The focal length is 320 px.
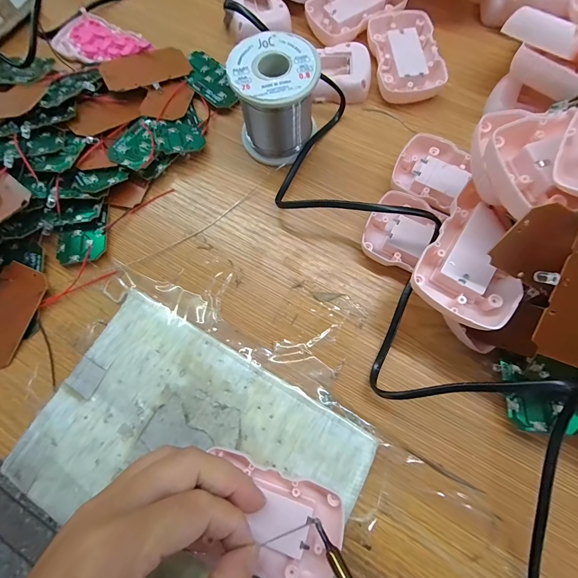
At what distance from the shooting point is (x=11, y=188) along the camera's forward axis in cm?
23.7

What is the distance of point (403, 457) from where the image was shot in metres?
0.203

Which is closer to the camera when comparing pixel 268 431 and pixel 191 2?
pixel 268 431

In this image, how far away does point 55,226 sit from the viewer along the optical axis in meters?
0.251

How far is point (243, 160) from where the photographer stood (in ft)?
0.892

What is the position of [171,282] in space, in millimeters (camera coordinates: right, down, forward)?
(-88, -5, 243)

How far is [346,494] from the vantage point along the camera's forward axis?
7.68 inches

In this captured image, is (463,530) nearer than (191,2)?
Yes

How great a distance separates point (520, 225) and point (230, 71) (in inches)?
7.87

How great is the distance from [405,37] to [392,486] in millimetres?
354

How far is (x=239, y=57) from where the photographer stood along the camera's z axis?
22.0 cm

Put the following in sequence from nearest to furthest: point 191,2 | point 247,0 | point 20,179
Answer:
1. point 20,179
2. point 247,0
3. point 191,2

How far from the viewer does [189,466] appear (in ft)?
0.508

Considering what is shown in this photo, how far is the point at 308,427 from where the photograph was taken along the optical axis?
0.206m

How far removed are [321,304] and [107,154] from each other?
0.211 metres

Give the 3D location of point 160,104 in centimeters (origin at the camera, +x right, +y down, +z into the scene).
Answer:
(-11.1, -15.9, 27.9)

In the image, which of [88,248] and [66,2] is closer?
[88,248]

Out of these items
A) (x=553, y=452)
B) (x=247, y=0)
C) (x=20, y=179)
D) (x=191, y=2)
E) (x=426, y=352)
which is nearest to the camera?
(x=553, y=452)

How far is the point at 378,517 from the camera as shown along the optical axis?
195mm

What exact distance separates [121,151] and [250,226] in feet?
0.402

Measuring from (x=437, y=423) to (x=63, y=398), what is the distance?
0.248 metres

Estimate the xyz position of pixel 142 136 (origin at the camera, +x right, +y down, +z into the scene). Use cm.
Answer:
(-12.1, -12.6, 26.8)

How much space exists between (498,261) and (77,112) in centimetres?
32.8
